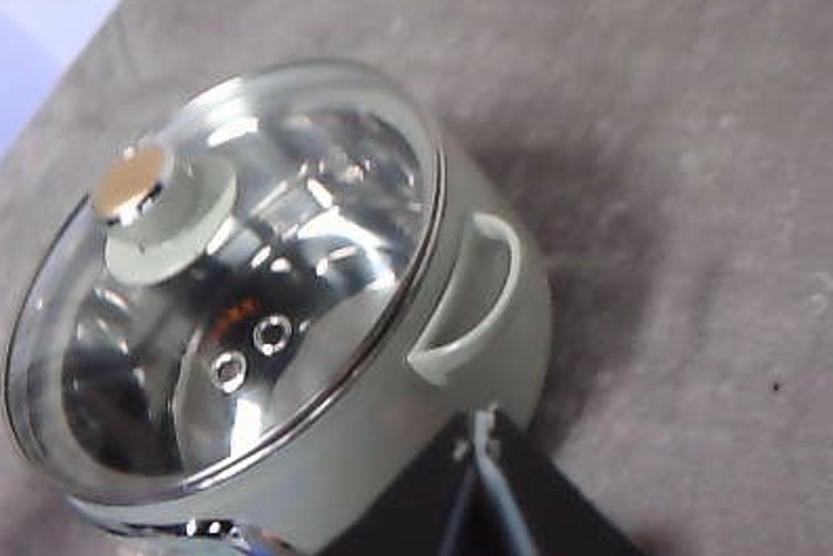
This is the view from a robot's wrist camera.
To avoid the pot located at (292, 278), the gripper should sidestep right.
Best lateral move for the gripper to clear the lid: right.
